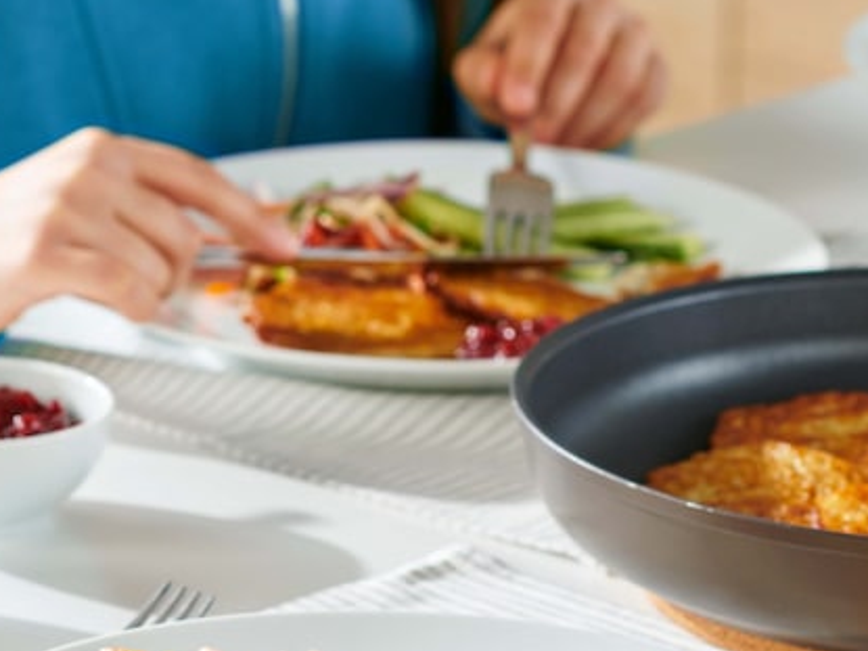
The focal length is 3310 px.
1. Of the fork at x=519, y=206 and the spot at x=643, y=365, which is a longer way from the camera?
The fork at x=519, y=206
2. Give me the range from the camera to the spot at x=145, y=350.
4.4 feet
3. From where the camera is, is the spot at x=703, y=262 the more distant one compared to the spot at x=716, y=423?
Yep
4. The spot at x=703, y=262 to the fork at x=519, y=206, how far?
0.3 feet
5. Give me the direct distance from the spot at x=716, y=423 to the spot at x=643, y=365.
0.1 feet
